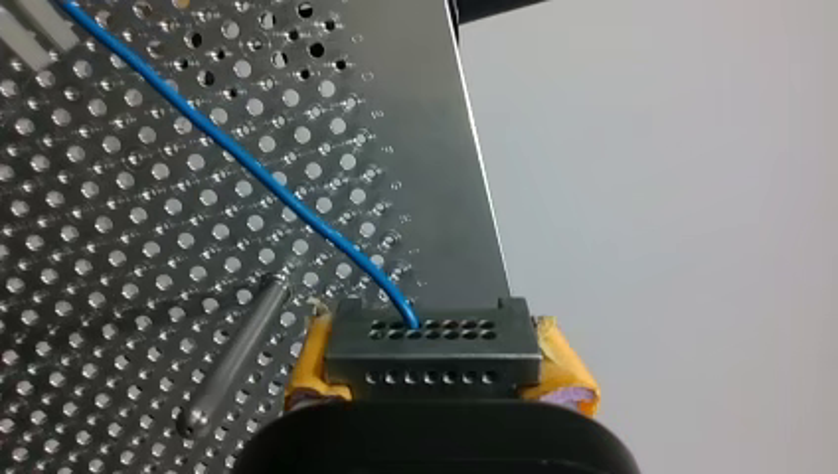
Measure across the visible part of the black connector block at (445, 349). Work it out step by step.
Physical size: about 4.0 cm
Edge pixels: (327, 349), (538, 349)
Size in the image = 538 - 327 = 211 px
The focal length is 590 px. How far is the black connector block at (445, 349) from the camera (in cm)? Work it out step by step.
Distance from the camera = focal length * physical size / size in the image = 590 * 4.0 / 211 = 11.2 cm
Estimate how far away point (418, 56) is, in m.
0.321
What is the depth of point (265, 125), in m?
0.325
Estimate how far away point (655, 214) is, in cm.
35.5
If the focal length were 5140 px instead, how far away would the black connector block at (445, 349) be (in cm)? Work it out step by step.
Distance from the camera = focal length * physical size / size in the image = 5140 * 4.0 / 211 = 97.4 cm
